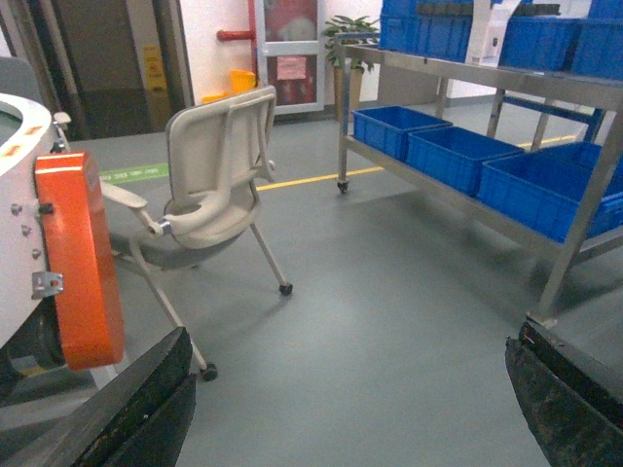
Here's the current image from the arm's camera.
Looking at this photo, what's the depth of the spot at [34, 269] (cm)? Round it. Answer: 71 centimetres.
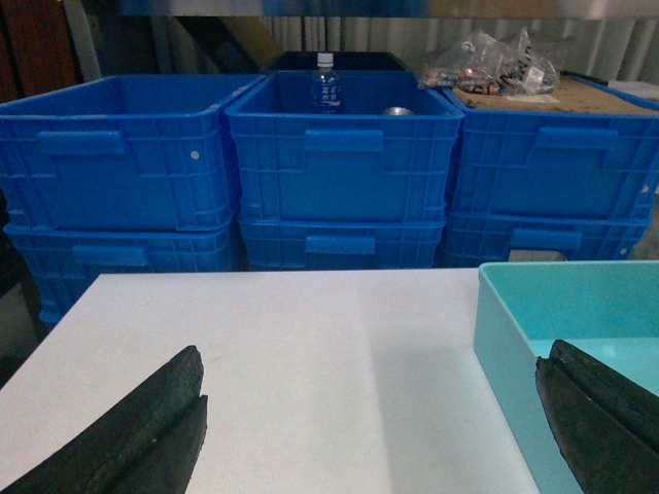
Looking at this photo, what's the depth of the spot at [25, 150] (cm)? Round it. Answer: 52 centimetres.
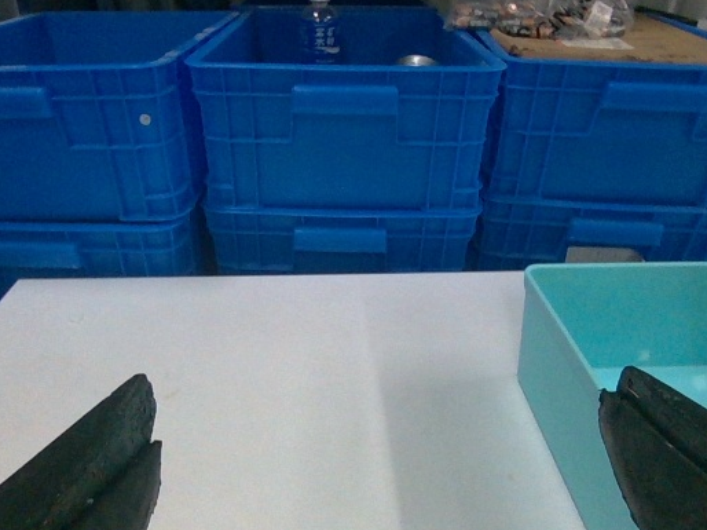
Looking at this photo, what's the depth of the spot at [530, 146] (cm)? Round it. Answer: 62 centimetres.
